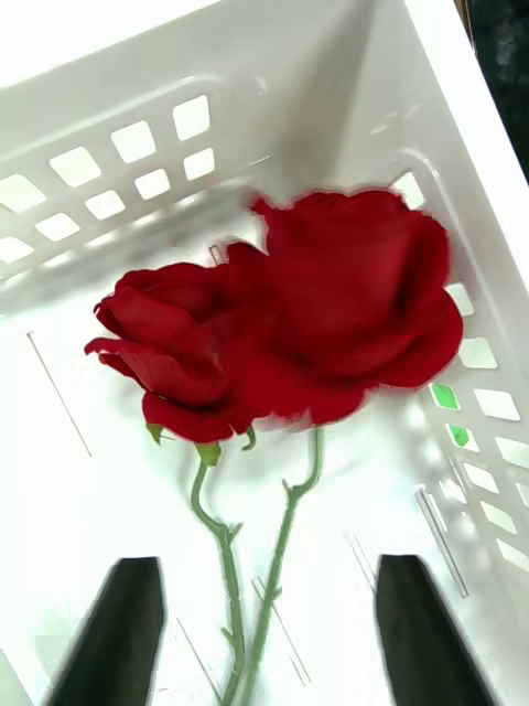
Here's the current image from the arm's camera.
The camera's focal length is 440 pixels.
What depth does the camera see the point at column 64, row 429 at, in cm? About 23 cm.
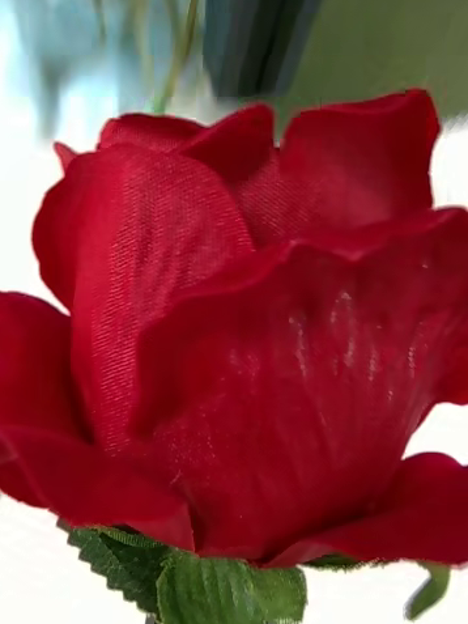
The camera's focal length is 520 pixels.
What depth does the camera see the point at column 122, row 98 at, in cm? About 20 cm.
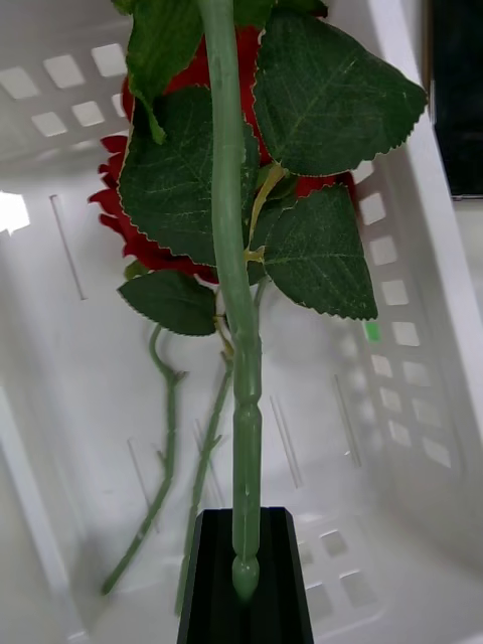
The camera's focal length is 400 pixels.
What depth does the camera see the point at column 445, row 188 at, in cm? About 19 cm.
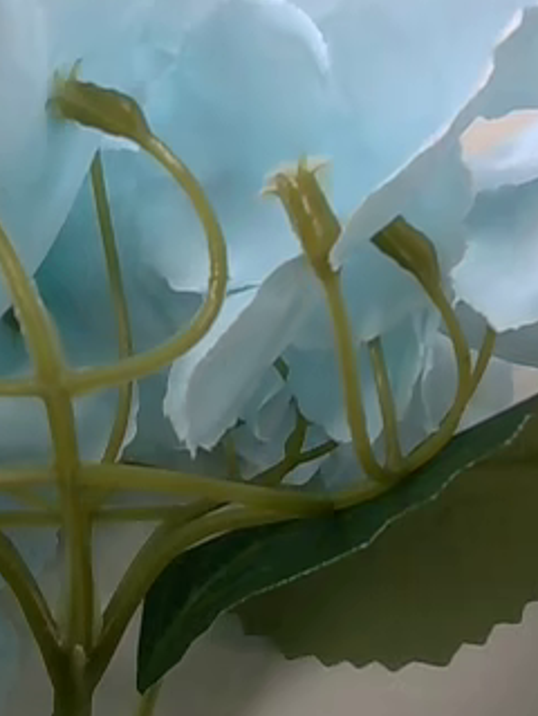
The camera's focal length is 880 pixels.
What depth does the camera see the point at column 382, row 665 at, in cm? About 14 cm.
